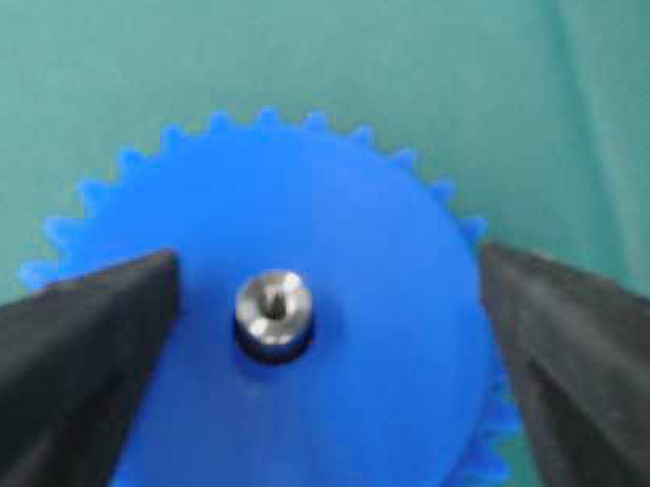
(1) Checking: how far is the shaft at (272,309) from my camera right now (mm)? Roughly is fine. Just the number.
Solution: 166
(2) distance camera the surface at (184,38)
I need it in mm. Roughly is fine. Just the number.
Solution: 218
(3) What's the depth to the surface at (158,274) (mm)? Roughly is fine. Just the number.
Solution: 150
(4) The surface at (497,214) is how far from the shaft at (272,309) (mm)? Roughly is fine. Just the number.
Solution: 64
